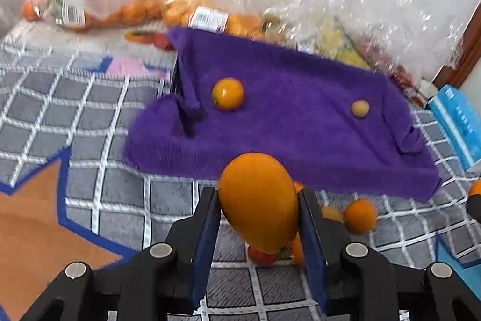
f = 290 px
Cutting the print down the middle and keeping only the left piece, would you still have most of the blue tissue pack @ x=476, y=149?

no

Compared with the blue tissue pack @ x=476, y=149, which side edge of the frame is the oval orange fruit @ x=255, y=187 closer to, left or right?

left

